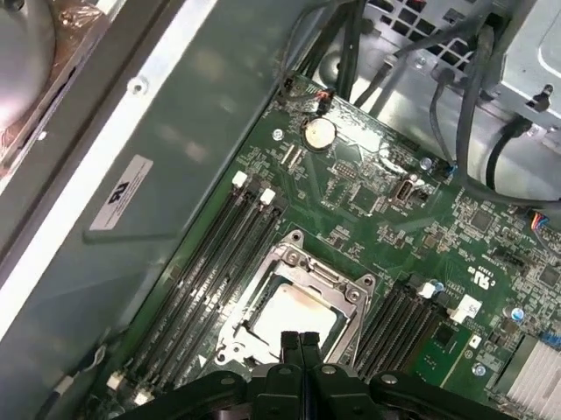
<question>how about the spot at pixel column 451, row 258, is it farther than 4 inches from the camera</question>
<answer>Yes</answer>
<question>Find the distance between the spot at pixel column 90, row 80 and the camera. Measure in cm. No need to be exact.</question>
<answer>8 centimetres</answer>
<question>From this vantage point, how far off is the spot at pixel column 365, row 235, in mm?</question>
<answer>231 millimetres</answer>
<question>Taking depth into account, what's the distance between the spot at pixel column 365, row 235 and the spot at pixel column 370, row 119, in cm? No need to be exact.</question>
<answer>8 centimetres</answer>
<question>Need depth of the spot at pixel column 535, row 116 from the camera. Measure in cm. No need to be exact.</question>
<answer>16 centimetres</answer>
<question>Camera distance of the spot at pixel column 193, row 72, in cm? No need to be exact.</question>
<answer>11 centimetres</answer>
